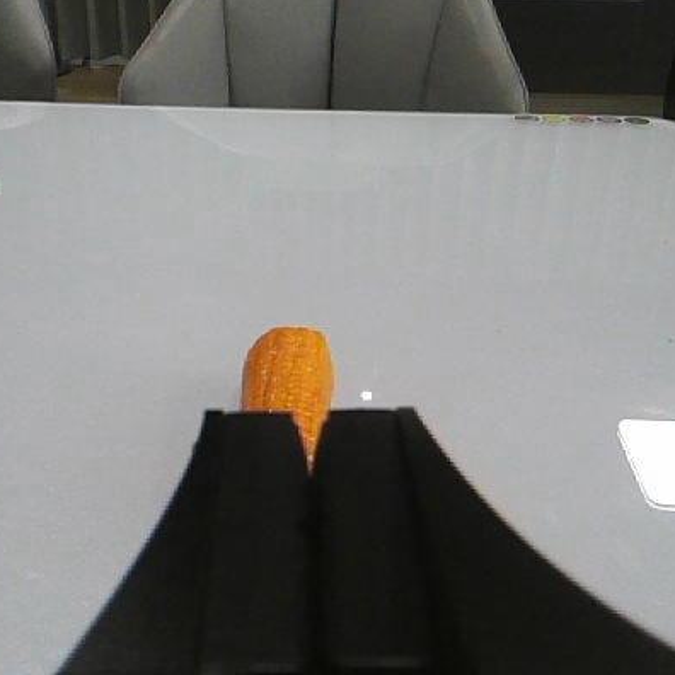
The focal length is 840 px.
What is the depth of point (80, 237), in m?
0.607
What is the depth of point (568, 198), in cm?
68.8
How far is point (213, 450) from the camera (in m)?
0.109
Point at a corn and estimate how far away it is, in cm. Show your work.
Position in the image: (290, 367)
Opposite edges: (242, 383), (329, 401)
Apparent size = sqrt((329 - 242)^2 + (401 - 383)^2) = 89 px
Physical size: about 4.0 cm
Depth = focal length * physical size / apparent size = 840 * 4.0 / 89 = 37.8 cm
